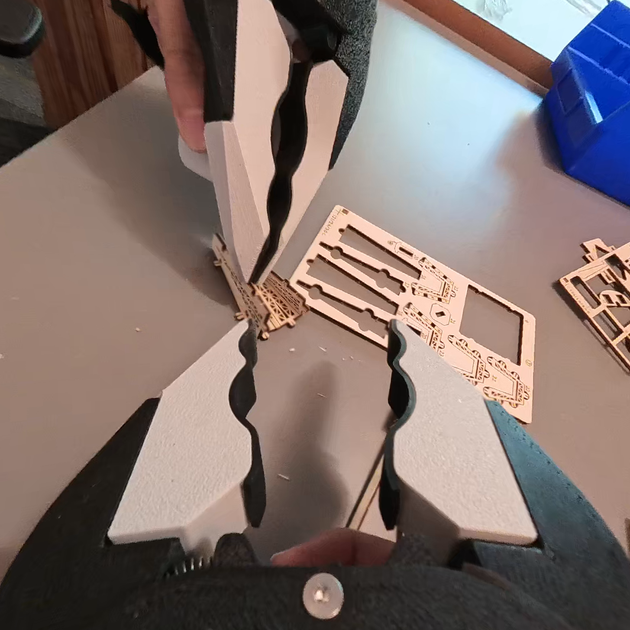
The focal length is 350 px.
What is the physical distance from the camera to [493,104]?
445 millimetres

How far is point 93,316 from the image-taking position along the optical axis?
0.159m

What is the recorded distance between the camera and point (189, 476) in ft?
0.223

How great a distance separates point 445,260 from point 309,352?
0.138m

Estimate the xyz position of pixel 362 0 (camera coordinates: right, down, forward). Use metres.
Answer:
(0.020, -0.131, 0.164)

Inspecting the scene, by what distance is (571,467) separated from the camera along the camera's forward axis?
0.634 ft

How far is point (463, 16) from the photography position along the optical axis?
0.523 metres

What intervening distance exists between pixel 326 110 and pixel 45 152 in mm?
152

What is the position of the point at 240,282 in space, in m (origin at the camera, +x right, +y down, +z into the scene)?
(-0.038, -0.015, 0.183)

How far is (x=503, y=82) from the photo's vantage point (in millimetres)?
497

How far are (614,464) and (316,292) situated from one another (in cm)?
21.4

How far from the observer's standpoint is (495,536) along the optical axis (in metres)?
0.056

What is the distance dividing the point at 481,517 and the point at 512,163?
1.351ft

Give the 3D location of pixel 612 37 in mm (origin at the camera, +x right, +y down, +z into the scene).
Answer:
(366, -337, 463)

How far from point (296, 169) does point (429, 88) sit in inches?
13.03

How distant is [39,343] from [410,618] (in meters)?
0.166

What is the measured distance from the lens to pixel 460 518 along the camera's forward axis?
0.193 ft

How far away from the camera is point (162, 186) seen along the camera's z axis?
214 millimetres
